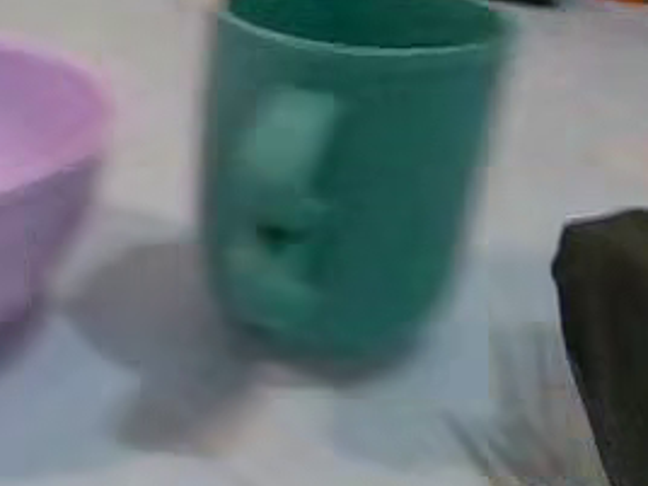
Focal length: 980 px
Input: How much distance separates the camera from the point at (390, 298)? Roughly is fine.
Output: 25 cm from the camera.
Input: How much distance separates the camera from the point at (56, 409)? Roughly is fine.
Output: 25 cm from the camera.
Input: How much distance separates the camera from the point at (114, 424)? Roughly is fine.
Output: 25 cm from the camera.
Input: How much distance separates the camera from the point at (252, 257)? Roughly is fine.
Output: 23 cm from the camera.
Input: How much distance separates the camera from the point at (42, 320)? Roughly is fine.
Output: 28 cm from the camera.
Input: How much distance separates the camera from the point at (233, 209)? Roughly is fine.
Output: 24 cm from the camera.
